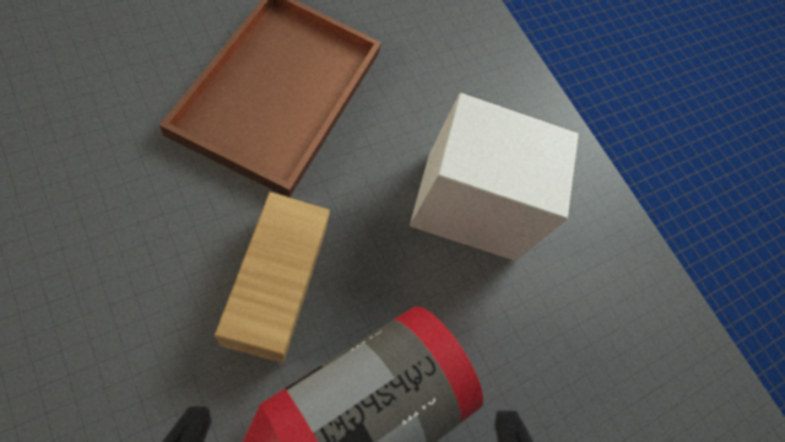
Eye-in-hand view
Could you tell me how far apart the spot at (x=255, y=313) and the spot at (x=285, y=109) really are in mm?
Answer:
about 154 mm
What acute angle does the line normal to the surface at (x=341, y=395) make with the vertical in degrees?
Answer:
about 24 deg
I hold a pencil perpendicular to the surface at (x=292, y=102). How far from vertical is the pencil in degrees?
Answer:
about 0 deg
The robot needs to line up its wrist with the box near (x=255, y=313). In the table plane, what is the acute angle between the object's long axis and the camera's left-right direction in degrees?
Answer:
about 77 deg
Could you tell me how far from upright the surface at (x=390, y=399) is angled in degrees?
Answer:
about 88 deg
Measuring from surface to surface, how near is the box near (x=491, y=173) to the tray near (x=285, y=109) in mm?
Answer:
about 70 mm
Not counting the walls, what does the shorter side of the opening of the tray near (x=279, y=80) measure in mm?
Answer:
about 85 mm
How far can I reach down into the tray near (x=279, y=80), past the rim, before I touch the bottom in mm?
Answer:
about 9 mm
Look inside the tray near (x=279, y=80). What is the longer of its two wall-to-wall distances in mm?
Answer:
about 134 mm
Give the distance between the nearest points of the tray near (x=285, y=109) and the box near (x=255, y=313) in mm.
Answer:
about 13 mm
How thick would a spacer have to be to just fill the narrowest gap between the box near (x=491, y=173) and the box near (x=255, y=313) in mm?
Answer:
about 56 mm
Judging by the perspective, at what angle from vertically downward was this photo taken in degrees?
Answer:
about 26 deg
